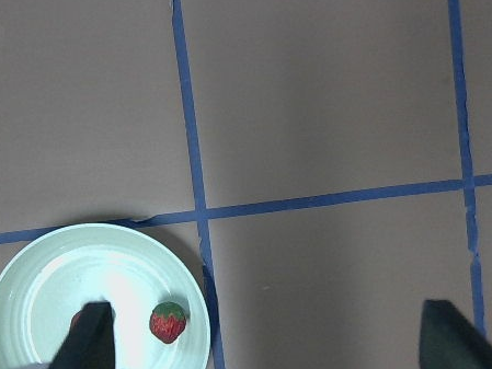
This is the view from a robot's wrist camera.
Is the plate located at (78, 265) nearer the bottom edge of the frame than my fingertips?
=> no
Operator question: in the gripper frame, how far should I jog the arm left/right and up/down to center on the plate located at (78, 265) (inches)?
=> left by 6.0 inches, down by 3.4 inches
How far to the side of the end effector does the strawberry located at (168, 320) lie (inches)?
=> left by 2.7 inches
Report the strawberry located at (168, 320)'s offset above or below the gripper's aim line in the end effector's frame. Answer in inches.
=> down by 4.9 inches
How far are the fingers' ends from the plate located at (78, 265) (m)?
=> 0.334 metres
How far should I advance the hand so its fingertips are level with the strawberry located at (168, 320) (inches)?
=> 10.1 inches
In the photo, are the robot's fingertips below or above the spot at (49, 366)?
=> above
